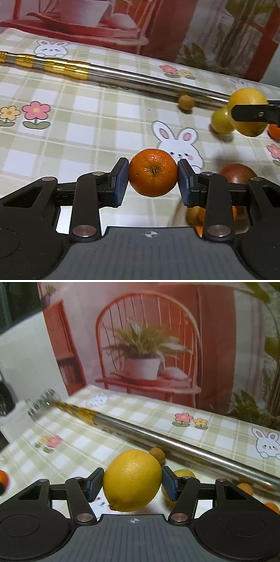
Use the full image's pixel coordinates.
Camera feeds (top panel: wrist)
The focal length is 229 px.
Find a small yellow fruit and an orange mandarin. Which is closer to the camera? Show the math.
Small yellow fruit: at (221, 121), depth ≈ 35.7 cm
Orange mandarin: at (153, 165), depth ≈ 13.8 cm
Depths: 13.8 < 35.7
Closer: orange mandarin
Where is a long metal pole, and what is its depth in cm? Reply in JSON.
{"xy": [126, 78], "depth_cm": 39.8}
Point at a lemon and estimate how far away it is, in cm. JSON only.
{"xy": [248, 95], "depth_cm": 25.8}
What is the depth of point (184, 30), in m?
0.710
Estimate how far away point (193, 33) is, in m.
0.720
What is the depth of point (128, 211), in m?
0.232
